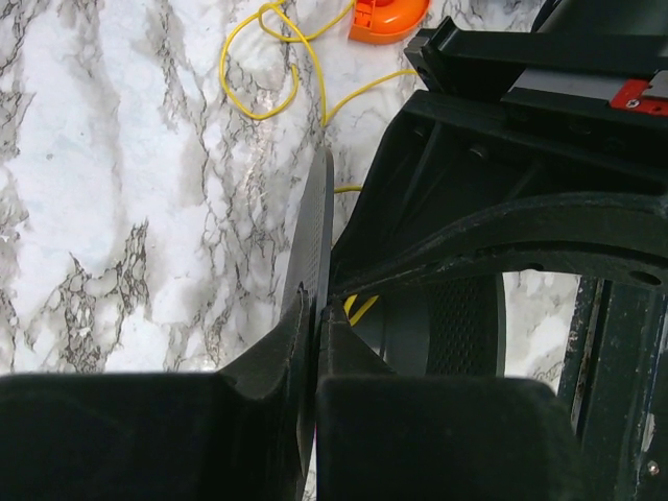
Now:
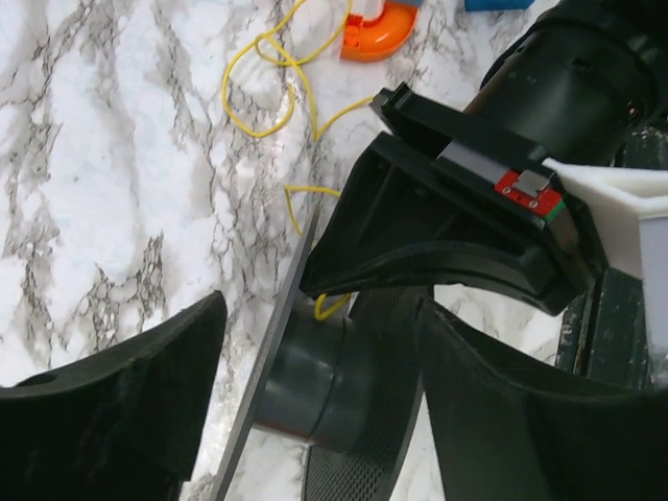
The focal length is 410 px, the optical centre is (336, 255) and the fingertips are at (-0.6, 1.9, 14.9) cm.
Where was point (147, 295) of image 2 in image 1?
[128, 290]
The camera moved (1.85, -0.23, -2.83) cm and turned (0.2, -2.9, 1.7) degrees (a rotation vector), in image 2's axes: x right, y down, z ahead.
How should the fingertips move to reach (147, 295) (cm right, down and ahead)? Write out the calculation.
Same point in image 1: (128, 290)
Lens distortion: small
Without the rotation = (128, 290) rotated by (-0.2, 2.9, -1.7) degrees = (155, 296)
Parallax in x = 155 − 147 = 8 px, too small to triangulate
Depth by eye ≈ 34.0 cm
Right of the camera ≈ -15.8 cm
Down from the camera ≈ 3.4 cm
From the fingertips = (right, down, depth) − fingertips = (-15.8, 3.4, 34.0) − (-0.6, 1.9, 14.9) = (-15.2, 1.5, 19.1) cm
Between the fingers? no
